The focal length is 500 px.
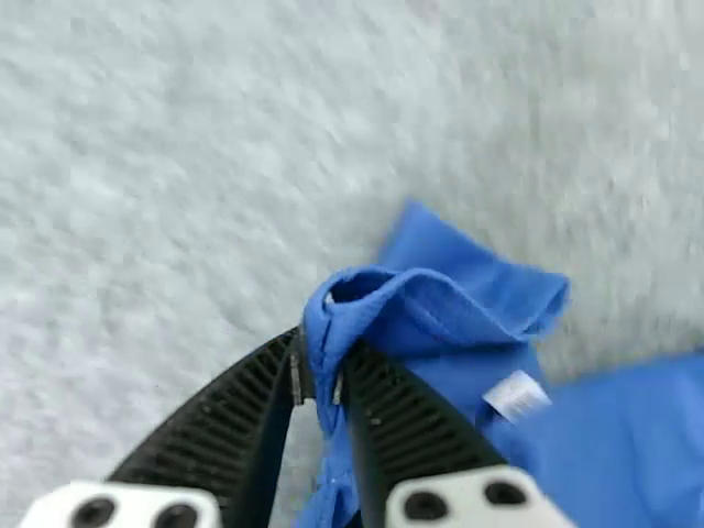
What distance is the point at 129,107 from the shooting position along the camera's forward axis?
0.525ft

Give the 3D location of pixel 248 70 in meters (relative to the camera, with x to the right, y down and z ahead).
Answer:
(-0.029, -0.059, 0.158)

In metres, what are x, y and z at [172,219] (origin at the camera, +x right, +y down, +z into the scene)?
(-0.055, -0.013, 0.166)

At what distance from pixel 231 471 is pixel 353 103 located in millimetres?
120

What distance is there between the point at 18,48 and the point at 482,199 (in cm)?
15.6

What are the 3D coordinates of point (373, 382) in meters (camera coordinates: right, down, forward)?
(0.007, 0.027, 0.109)

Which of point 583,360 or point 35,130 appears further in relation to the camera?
point 583,360

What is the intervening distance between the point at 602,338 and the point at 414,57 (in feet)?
0.409

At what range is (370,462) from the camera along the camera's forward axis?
87 mm

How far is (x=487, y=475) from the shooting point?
0.254ft

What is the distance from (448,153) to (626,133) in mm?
69

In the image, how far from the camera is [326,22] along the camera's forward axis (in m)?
0.160

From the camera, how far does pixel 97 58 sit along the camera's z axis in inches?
6.18

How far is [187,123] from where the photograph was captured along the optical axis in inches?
6.35

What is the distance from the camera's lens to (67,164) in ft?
0.520

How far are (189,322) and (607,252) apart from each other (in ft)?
0.502

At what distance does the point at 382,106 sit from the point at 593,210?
88 millimetres

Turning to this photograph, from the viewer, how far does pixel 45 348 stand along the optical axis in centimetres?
16.1

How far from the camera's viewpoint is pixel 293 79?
160 mm
